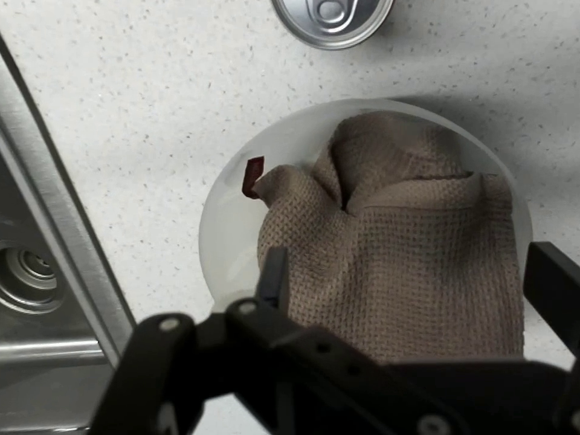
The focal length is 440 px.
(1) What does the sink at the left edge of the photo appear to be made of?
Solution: The sink appears to be made of metal, probably stainless steel.
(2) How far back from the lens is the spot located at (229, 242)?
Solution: The depth is 30.2cm.
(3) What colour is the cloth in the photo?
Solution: Brown
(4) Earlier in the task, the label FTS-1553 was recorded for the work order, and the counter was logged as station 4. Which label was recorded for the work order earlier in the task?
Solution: The label recorded for the work order was FTS-1553.
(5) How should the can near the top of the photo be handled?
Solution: The can should be gripped gently around its sides and kept upright, so that it is not dented or tipped over.
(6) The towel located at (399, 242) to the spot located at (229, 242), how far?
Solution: Around 11.5cm, point to point.
